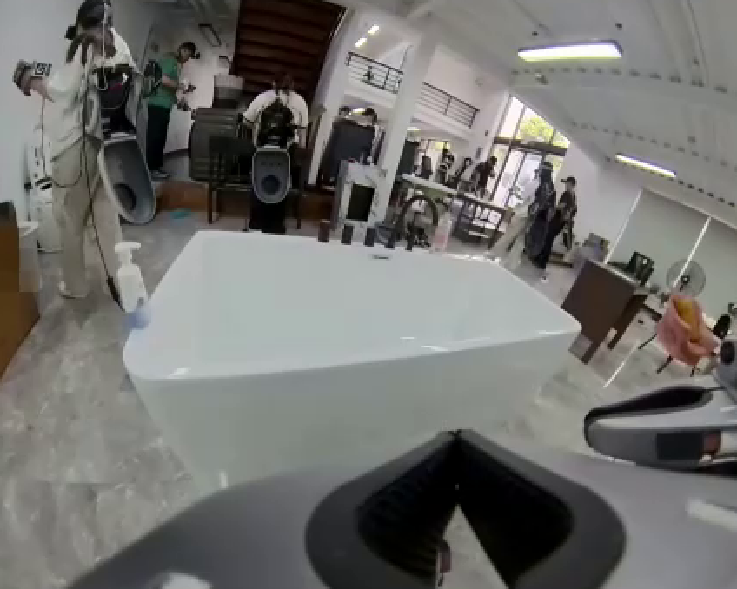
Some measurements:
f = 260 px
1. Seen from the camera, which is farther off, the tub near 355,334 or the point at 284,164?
point at 284,164
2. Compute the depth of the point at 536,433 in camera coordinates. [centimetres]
99.5
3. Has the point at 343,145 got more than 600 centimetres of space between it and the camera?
No.
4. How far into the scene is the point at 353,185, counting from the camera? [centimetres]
286.2
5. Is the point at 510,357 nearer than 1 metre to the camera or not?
Yes.
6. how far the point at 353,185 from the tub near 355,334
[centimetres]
213.5
